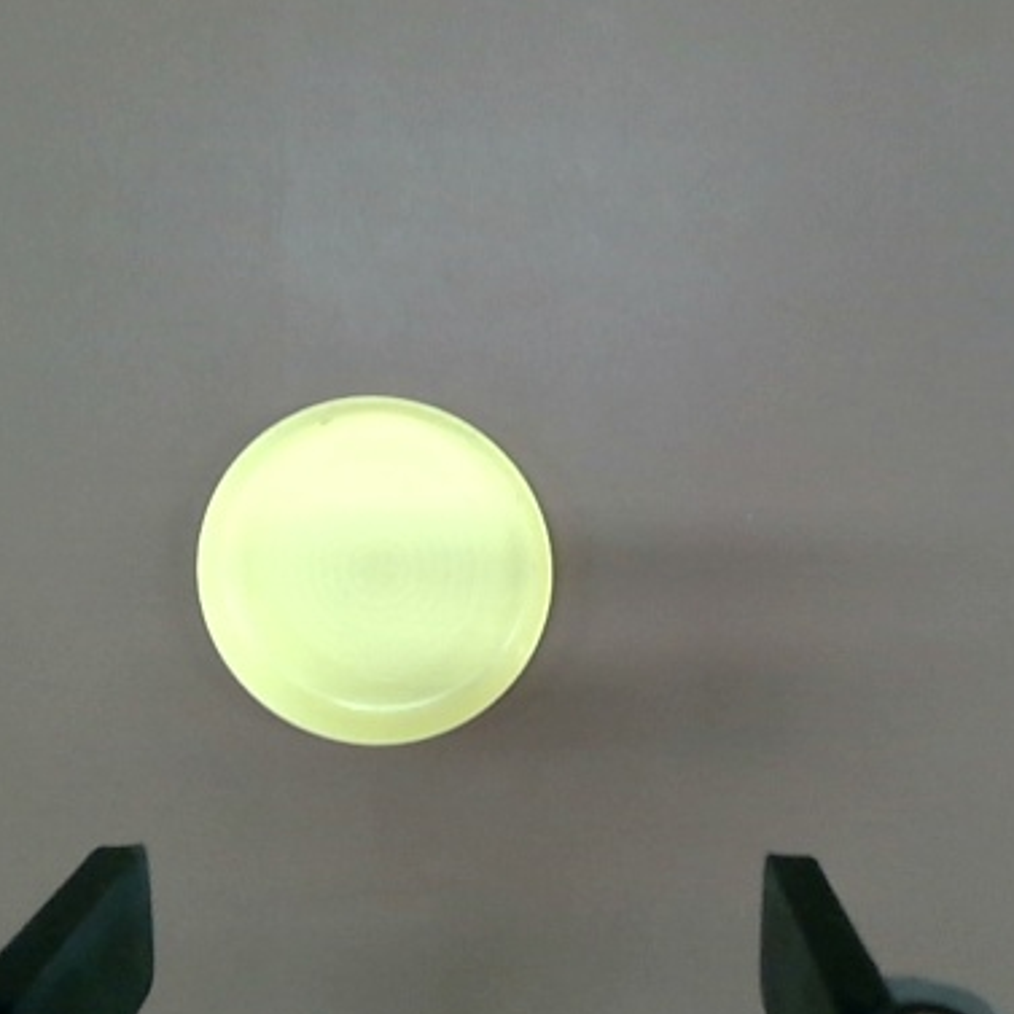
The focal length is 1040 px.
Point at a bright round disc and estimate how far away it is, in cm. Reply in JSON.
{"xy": [375, 544], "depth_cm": 55.7}
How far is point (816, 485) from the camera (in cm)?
55.9
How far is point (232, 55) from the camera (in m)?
0.528
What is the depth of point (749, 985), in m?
0.592
